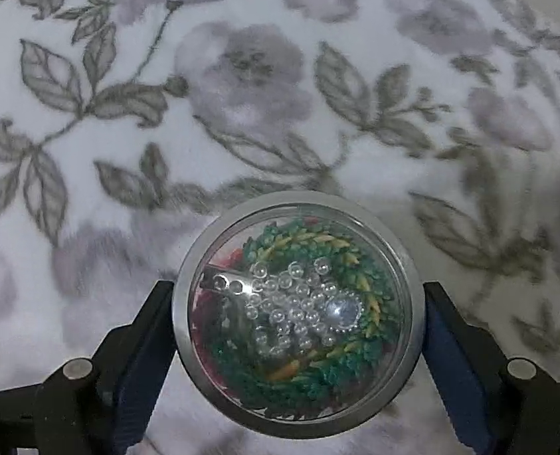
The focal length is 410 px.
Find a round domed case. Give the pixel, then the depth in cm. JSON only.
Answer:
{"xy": [293, 315], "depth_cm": 10.4}

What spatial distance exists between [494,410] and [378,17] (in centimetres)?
21.5

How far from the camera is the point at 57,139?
0.516 feet

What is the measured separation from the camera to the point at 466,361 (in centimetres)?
7.8

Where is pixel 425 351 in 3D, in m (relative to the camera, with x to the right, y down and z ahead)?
(0.039, 0.035, 0.104)

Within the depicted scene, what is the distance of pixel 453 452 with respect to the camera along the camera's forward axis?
154mm

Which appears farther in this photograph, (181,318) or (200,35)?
(200,35)

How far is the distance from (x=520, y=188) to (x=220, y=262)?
175 mm

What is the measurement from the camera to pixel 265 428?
0.316ft

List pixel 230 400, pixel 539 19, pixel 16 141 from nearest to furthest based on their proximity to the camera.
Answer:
pixel 230 400 < pixel 16 141 < pixel 539 19

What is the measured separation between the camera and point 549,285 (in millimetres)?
186

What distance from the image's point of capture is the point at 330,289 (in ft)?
0.348

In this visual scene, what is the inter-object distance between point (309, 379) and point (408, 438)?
8.8 centimetres

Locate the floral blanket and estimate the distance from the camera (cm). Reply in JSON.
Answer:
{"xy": [31, 99], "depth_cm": 15.9}

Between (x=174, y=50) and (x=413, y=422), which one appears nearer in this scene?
(x=413, y=422)

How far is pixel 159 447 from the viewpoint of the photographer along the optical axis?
135 mm

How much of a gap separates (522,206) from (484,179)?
29 millimetres

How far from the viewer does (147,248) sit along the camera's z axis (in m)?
0.155

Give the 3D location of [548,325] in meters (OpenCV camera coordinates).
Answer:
(0.142, 0.056, 0.180)
